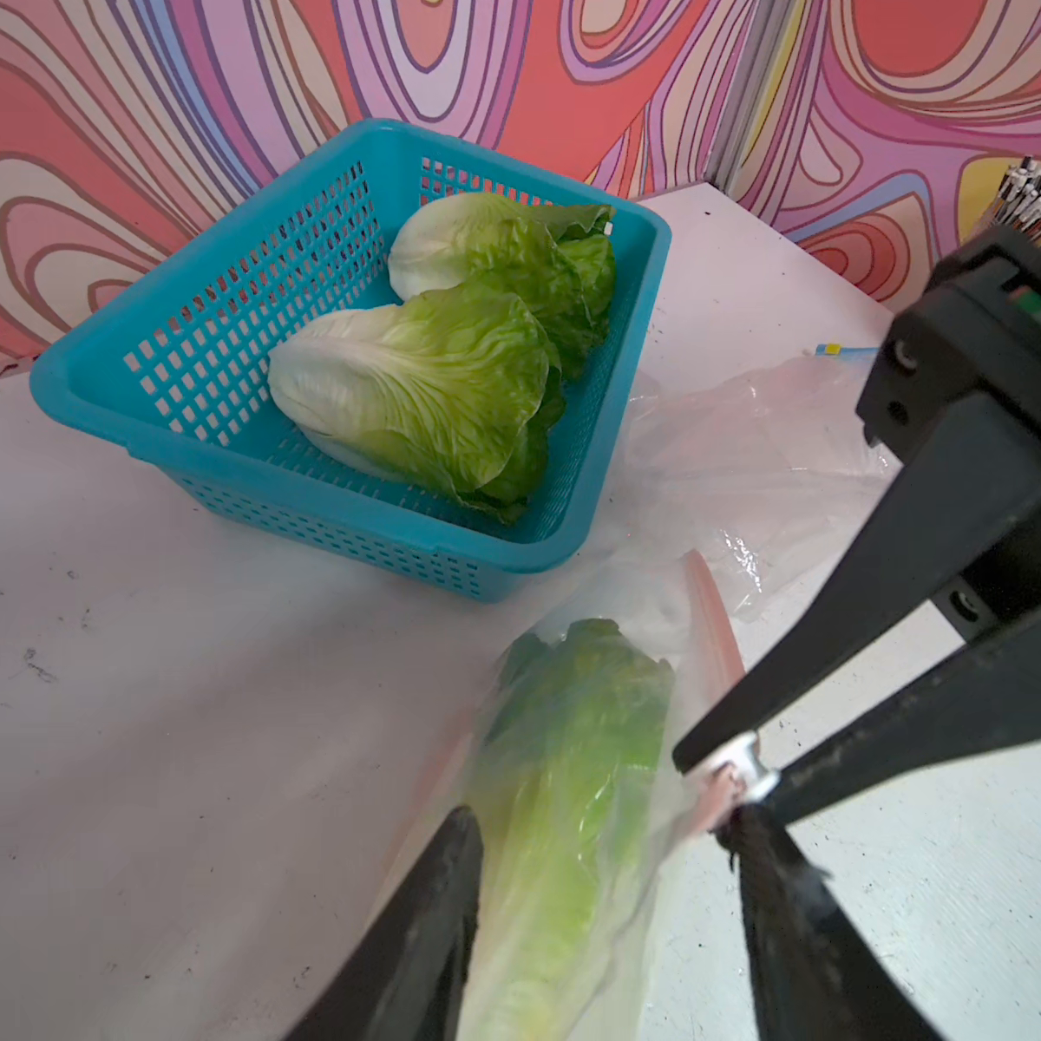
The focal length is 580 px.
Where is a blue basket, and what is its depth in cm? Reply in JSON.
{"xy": [154, 377], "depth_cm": 31.3}
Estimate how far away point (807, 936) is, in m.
0.068
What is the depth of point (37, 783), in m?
0.261
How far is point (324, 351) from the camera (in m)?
0.342
